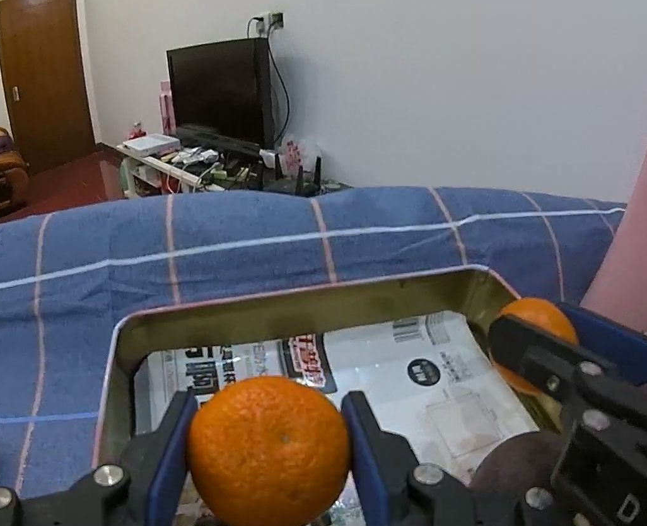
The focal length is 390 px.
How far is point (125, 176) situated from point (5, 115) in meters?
2.211

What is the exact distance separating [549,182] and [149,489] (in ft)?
3.476

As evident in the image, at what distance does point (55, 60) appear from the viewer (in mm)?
2891

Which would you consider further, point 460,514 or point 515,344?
point 515,344

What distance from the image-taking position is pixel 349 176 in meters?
1.392

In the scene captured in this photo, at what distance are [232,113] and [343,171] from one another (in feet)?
1.779

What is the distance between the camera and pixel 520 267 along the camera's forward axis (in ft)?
0.820

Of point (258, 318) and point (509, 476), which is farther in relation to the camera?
point (258, 318)

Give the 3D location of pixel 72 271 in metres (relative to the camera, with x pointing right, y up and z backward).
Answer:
(-0.148, -0.002, -0.195)

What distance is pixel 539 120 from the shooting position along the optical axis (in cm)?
83.2

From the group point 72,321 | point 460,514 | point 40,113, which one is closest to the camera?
point 460,514

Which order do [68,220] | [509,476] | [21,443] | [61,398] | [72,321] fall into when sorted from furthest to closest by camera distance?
[68,220] > [72,321] > [61,398] > [21,443] > [509,476]

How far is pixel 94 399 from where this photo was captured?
16.8 centimetres

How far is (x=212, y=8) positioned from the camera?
1570 mm

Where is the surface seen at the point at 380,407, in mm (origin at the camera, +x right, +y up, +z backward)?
(30, -70, -180)

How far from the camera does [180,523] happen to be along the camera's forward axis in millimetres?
119

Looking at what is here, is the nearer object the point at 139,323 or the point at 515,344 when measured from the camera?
the point at 515,344

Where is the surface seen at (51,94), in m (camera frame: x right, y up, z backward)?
(-2.720, 1.869, -3.017)

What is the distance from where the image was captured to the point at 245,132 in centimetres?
149.7

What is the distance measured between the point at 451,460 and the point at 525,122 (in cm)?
96.9

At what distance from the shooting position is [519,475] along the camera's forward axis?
102 mm

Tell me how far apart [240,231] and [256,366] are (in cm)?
7.9

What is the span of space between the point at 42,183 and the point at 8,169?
747mm
